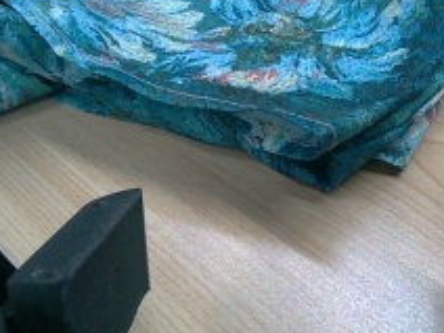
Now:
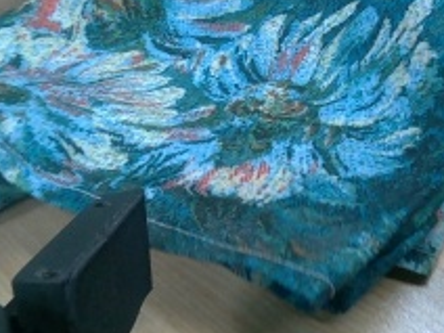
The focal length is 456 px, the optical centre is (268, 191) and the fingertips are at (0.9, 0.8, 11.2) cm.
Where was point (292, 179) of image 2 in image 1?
[298, 80]
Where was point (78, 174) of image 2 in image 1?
[115, 60]
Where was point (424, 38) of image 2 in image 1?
out of view
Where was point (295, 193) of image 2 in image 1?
[301, 88]
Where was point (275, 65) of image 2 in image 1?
[284, 0]
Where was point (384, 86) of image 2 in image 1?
[379, 18]
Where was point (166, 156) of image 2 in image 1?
[189, 59]
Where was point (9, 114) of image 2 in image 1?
[56, 4]
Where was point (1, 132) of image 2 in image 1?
[50, 16]
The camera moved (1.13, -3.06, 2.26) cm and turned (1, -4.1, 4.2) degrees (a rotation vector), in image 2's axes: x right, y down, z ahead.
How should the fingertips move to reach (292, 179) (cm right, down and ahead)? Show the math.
Same point in image 1: (298, 80)
Lens distortion: small
Without the rotation = (298, 80) rotated by (-1, 4.1, -4.2) degrees = (323, 85)
Shift in y = 85 - 179 = -94 px
Pixels from centre = 85 - 191 = -106 px
Depth = (focal length * move down - pixels from centre * move ahead) / shift = (456 * (-3.06) - (-106) * 2.26) / (-94) = (-1395.36 - (-239.56)) / (-94) = -1155.8 / (-94) = 12.3 cm
Right of the camera = (x - centre x) * depth / focal length = (292 - 268) * 12.3 / 456 = 0.6 cm
Down from the camera = (y - centre y) * depth / focal length = (179 - 191) * 12.3 / 456 = -0.3 cm
Offset = (right, down, depth) - fingertips = (0.6, -0.3, 12.3) - (0.9, 0.8, 11.2) = (-0.3, -1.1, 1.1) cm
Between the fingers? maybe
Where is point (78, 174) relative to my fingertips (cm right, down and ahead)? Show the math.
Same point in image 1: (115, 60)
Lens distortion: small
Without the rotation = (115, 60) rotated by (-1, 4.1, -4.2) degrees = (143, 81)
Shift in y = 81 - 174 = -93 px
Pixels from centre = 81 - 191 = -110 px
Depth = (focal length * move down - pixels from centre * move ahead) / shift = (456 * (-3.06) - (-110) * 2.26) / (-93) = (-1395.36 - (-248.6)) / (-93) = -1146.76 / (-93) = 12.3 cm
Right of the camera = (x - centre x) * depth / focal length = (78 - 268) * 12.3 / 456 = -5.1 cm
Down from the camera = (y - centre y) * depth / focal length = (174 - 191) * 12.3 / 456 = -0.5 cm
Offset = (right, down, depth) - fingertips = (-5.1, -0.5, 12.3) - (0.9, 0.8, 11.2) = (-6.0, -1.3, 1.1) cm
Between the fingers? no
